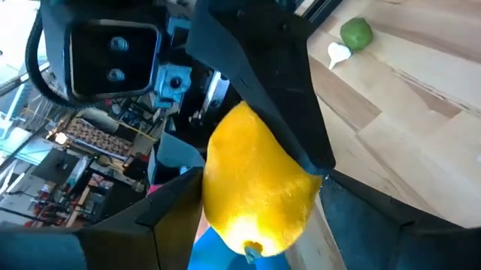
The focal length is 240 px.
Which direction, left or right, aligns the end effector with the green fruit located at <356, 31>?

The answer is right.

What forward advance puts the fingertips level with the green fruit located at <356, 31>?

0.295 metres more.

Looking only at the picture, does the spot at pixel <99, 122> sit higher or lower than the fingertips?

In the picture, the spot at pixel <99, 122> appears higher than the fingertips.

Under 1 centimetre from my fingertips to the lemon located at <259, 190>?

No.

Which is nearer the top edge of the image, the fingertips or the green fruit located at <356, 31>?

The green fruit located at <356, 31> is nearer the top of the image than the fingertips.

